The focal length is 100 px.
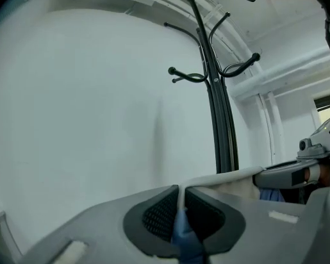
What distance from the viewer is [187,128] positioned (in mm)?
694

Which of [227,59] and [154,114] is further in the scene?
[227,59]

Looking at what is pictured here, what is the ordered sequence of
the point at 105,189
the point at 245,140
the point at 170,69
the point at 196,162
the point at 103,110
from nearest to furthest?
1. the point at 170,69
2. the point at 105,189
3. the point at 103,110
4. the point at 196,162
5. the point at 245,140

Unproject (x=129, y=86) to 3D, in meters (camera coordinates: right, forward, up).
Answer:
(-0.222, 0.569, 0.280)

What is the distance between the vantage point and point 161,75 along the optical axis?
0.69 metres

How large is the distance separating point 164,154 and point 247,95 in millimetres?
1491

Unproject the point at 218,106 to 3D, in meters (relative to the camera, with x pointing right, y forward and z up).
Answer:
(0.131, 0.216, 0.065)

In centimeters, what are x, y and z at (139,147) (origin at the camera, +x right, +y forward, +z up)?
(-14.1, 52.2, -8.1)

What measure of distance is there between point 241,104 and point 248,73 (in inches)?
20.95

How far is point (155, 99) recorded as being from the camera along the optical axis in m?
0.63

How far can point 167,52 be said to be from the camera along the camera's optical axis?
31.28 inches

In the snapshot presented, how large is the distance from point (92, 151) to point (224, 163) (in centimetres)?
54.0

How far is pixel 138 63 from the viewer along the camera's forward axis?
2.077ft

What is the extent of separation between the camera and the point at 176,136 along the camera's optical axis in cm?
64.0

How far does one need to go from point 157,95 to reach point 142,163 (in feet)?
1.46

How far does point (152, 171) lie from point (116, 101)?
45.0cm

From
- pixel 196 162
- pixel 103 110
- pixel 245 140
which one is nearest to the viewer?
pixel 103 110

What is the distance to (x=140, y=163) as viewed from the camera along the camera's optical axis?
50.3 centimetres

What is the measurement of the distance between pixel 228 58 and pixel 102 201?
2441mm

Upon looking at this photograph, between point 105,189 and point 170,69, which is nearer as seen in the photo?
point 170,69

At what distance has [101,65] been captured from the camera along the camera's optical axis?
1.681 feet

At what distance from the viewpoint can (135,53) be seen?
63.9 cm

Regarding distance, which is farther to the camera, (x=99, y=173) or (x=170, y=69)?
(x=99, y=173)
